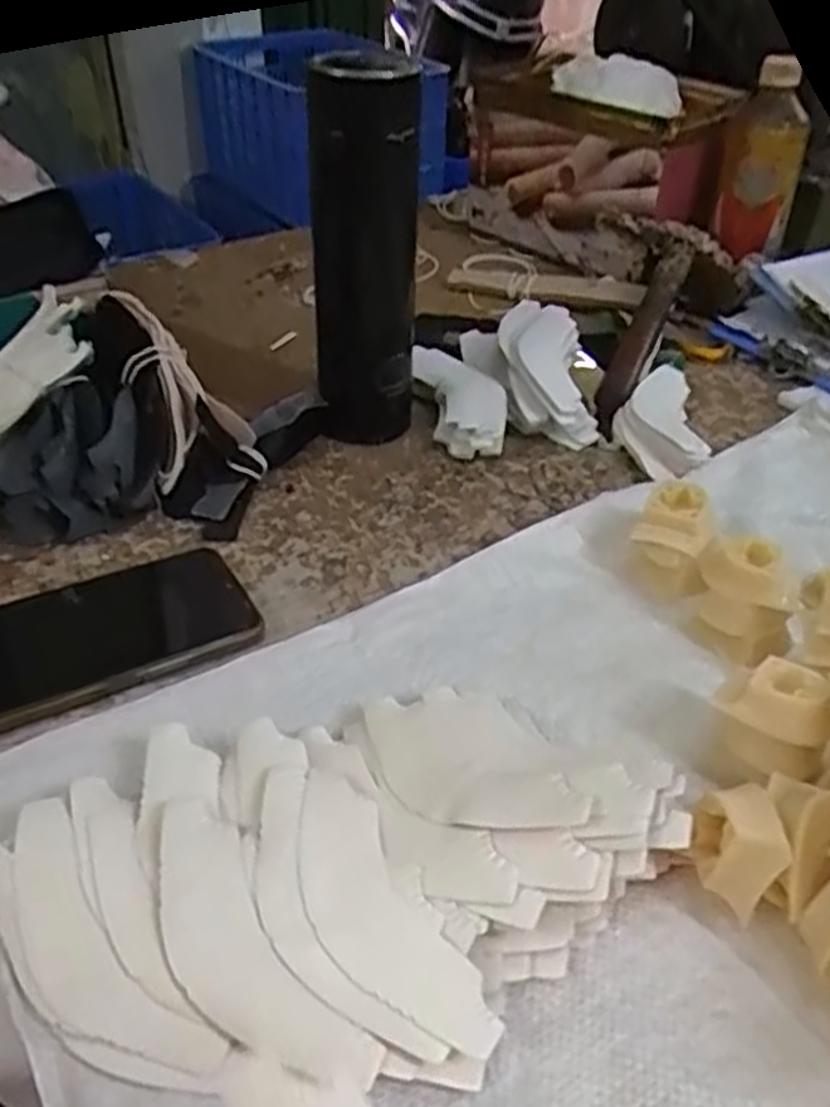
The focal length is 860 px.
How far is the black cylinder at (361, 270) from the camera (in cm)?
54.6
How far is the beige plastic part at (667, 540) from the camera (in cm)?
46.8
